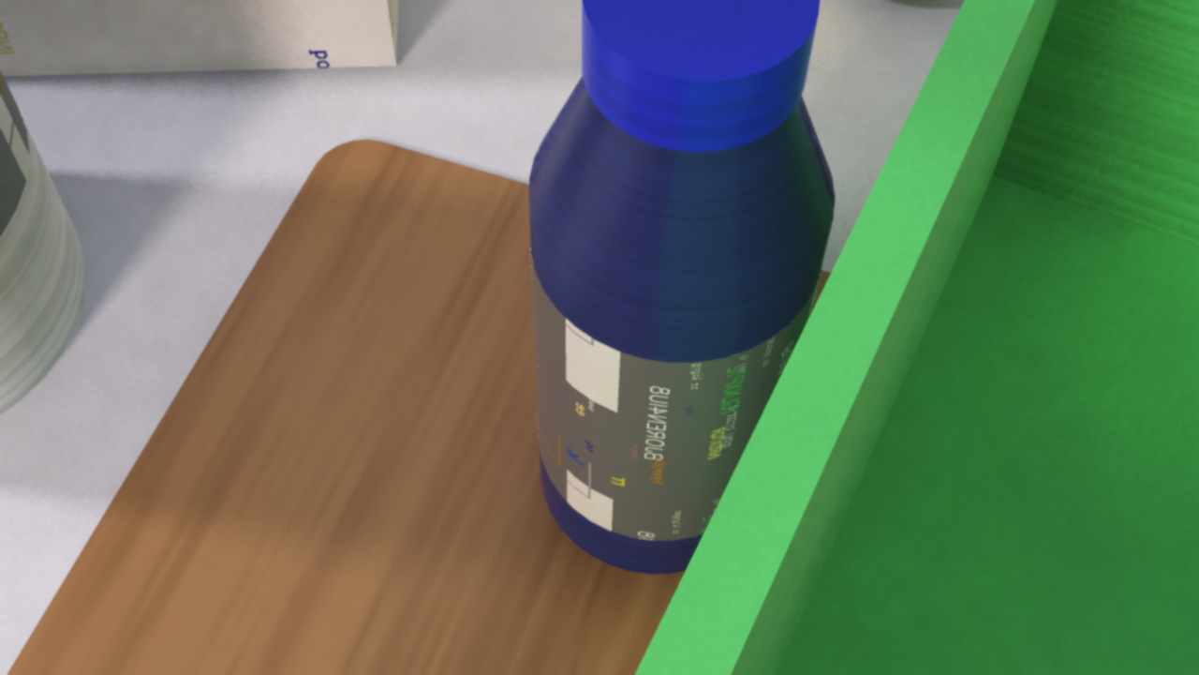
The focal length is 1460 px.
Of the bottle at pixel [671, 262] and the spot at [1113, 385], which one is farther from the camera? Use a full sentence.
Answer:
Between the bottle at pixel [671, 262] and the spot at [1113, 385], the one that lies farther from the camera is the spot at [1113, 385].
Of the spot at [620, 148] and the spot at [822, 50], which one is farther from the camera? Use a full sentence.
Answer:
Between the spot at [620, 148] and the spot at [822, 50], the one that lies farther from the camera is the spot at [822, 50].
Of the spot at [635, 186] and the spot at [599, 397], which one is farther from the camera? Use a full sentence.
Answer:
Between the spot at [635, 186] and the spot at [599, 397], the one that lies farther from the camera is the spot at [599, 397].
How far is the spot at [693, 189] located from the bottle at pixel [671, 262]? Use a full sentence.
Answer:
The Euclidean distance from the spot at [693, 189] to the bottle at pixel [671, 262] measures 12 mm.
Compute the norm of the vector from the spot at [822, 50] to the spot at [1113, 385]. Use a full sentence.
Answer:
Measured in 3D, the distance from the spot at [822, 50] to the spot at [1113, 385] is 110 mm.
